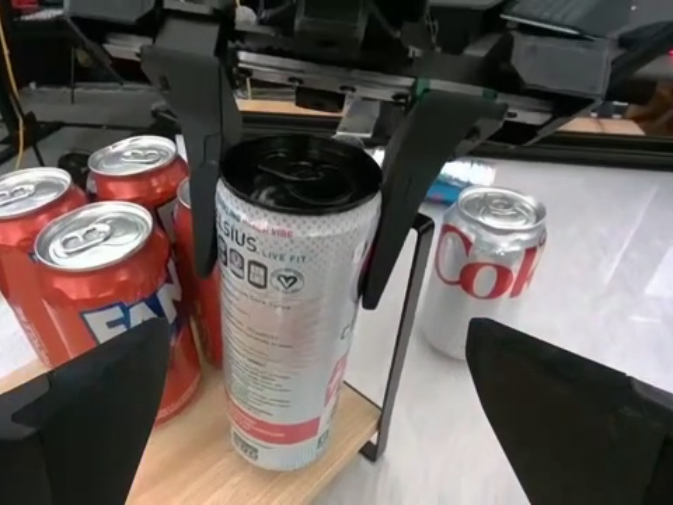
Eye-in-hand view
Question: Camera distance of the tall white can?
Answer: 15.6 centimeters.

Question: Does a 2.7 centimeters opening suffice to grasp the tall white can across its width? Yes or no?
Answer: No.

